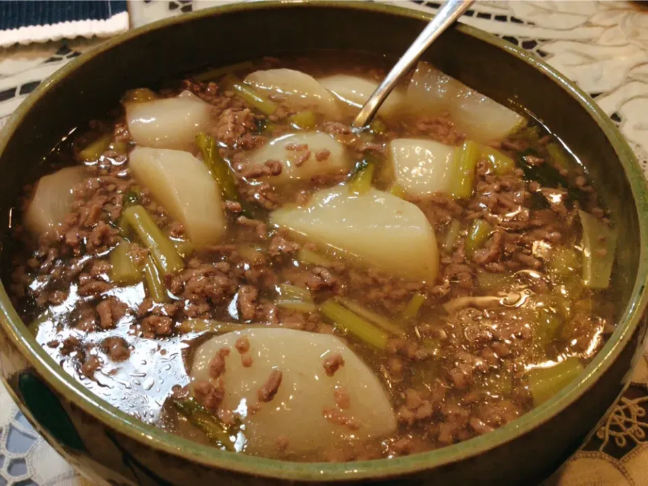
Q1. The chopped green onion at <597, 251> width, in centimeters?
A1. 1.1 centimeters.

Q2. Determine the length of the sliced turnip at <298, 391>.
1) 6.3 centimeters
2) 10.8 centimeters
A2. 1)

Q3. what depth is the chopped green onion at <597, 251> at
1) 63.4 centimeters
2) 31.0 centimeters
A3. 2)

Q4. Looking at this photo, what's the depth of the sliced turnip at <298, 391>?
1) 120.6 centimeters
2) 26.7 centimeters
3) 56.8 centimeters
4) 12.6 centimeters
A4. 2)

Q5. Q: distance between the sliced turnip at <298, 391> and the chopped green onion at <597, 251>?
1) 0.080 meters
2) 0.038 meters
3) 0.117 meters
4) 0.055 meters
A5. 3)

